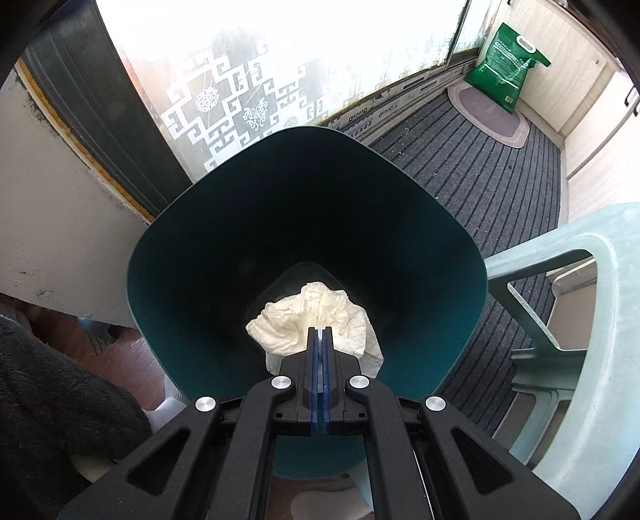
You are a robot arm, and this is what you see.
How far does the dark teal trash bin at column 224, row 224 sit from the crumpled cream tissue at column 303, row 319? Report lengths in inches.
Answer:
Straight line: 5.5 inches.
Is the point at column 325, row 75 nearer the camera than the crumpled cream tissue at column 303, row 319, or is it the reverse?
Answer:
Going with the crumpled cream tissue at column 303, row 319.
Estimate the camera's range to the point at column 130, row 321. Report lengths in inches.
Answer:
Maybe 9.8 inches.
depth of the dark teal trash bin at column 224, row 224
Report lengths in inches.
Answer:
Maybe 8.7 inches.
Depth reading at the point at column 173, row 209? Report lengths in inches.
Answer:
About 6.3 inches.
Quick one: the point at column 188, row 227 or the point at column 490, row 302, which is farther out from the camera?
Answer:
the point at column 490, row 302
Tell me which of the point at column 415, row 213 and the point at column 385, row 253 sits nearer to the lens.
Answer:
The point at column 415, row 213, it seems.
